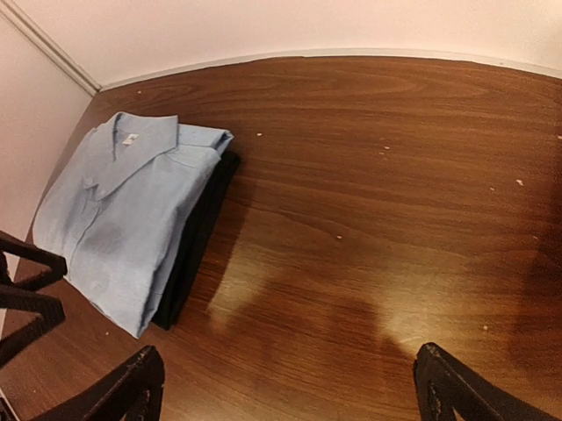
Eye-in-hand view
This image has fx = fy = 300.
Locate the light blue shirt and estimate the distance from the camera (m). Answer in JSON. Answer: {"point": [118, 210], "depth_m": 0.281}
